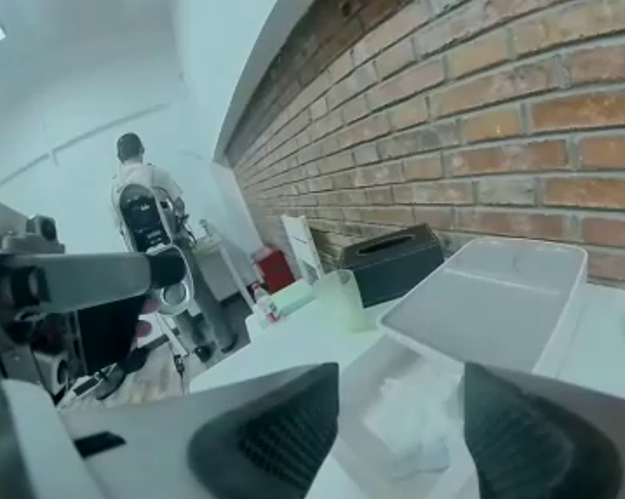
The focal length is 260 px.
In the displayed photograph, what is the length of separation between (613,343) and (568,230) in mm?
183

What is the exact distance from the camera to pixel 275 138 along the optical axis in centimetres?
116.8

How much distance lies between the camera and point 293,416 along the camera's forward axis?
0.076 m

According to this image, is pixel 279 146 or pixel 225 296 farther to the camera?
pixel 225 296

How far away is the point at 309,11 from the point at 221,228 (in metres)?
2.308

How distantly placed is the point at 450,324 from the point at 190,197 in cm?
273.0

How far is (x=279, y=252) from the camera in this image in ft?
6.805

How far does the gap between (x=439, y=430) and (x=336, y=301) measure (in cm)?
26.9

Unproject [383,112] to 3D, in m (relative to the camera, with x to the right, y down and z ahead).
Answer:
(0.141, -0.305, 0.522)

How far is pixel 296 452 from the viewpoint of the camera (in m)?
0.074

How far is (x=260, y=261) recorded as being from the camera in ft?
6.811

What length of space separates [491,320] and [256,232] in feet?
8.639

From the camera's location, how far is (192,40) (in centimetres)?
138.9

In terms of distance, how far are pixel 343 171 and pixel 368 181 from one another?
0.116 m

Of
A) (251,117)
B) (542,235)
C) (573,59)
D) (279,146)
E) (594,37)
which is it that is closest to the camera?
(594,37)

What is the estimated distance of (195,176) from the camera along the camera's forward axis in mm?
2533

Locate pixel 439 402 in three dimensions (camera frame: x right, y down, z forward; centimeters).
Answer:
(12.3, 16.6, 23.3)

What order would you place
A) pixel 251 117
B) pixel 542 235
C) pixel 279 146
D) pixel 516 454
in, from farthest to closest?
pixel 251 117, pixel 279 146, pixel 542 235, pixel 516 454

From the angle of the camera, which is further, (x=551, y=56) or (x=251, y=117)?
(x=251, y=117)

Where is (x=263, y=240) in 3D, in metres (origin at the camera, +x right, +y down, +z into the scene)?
(-0.466, -0.081, 2.606)

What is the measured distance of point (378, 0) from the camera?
1.272 feet

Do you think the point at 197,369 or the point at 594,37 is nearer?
the point at 594,37

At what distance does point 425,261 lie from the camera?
1.449 feet
